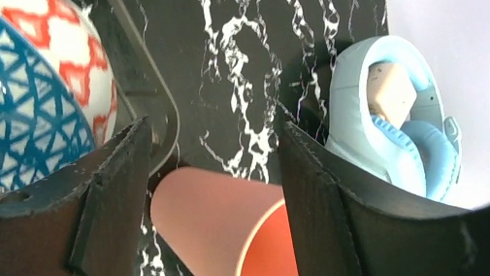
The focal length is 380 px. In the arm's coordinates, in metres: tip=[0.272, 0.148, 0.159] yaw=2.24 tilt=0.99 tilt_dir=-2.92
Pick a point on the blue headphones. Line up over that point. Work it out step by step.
Blue headphones: pixel (415, 157)
Going straight down, the gripper lands at: (99, 106)
Offset right in the image ~ 0.275 m
Offset up in the image ~ -0.057 m
Image right, in the arm's axes = (cos(yaw), sin(yaw)) = (cos(2.24), sin(2.24)) = (-0.620, 0.784)
Image up, in the arm's axes = (-sin(yaw), cos(yaw)) = (-0.784, -0.620)
Move = offset right * image right + offset up * image up = 0.275 * (-0.620, 0.784) + (-0.057) * (-0.784, -0.620) = (-0.126, 0.251) m
Target = tip + move = (0.272, 0.148) + (-0.126, 0.251) = (0.146, 0.399) m
Length of the move = sqrt((-0.126)**2 + 0.251**2) = 0.281 m
Lined up before the move (within 0.02 m)? 0.281 >= 0.02, so no
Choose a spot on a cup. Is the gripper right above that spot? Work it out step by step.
Cup: pixel (224, 224)
Going straight down, the gripper lands at: (99, 106)
Offset right in the image ~ 0.042 m
Offset up in the image ~ -0.063 m
Image right, in the arm's axes = (cos(yaw), sin(yaw)) = (cos(2.24), sin(2.24)) = (-0.620, 0.784)
Image up, in the arm's axes = (-sin(yaw), cos(yaw)) = (-0.784, -0.620)
Move = offset right * image right + offset up * image up = 0.042 * (-0.620, 0.784) + (-0.063) * (-0.784, -0.620) = (0.023, 0.072) m
Target = tip + move = (0.272, 0.148) + (0.023, 0.072) = (0.295, 0.220) m
Length of the move = sqrt(0.023**2 + 0.072**2) = 0.076 m
Lined up (within 0.02 m)? 0.076 >= 0.02, so no
